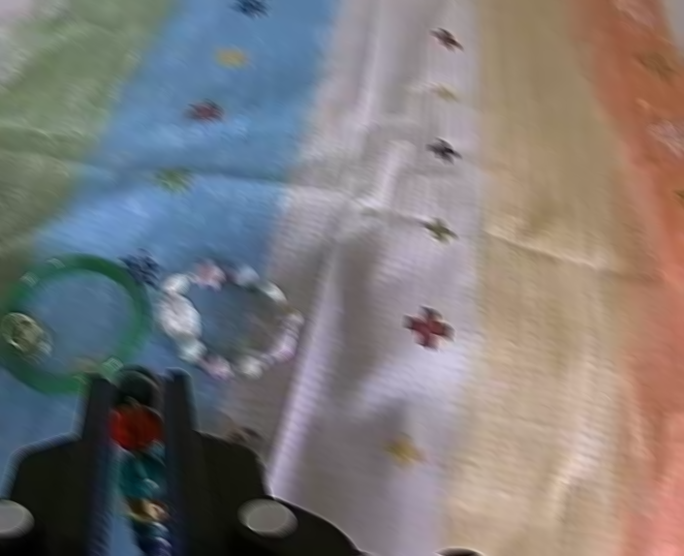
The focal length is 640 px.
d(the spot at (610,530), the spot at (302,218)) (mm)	213
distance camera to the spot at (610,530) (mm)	253
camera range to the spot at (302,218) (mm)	318
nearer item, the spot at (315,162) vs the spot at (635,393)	spot at (635,393)
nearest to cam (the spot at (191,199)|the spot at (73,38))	spot at (191,199)
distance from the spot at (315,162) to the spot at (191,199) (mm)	71
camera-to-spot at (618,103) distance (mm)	414
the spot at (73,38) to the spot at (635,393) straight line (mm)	406
